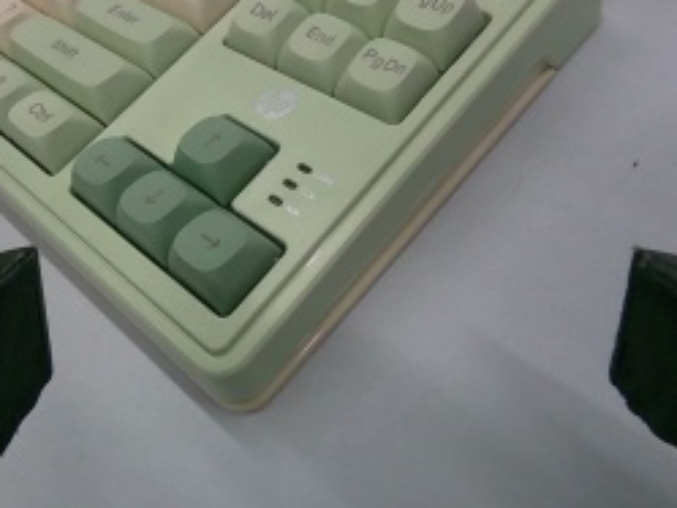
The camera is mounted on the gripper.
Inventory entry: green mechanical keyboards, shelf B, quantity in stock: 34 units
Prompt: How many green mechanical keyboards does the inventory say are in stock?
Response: The inventory lists 34 units in stock.

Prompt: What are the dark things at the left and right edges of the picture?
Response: The gripper's fingers

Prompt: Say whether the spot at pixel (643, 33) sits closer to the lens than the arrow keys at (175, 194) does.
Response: no

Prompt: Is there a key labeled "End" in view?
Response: Yes, there is a key labeled "End".

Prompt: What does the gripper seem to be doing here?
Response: Approaching a keyboard

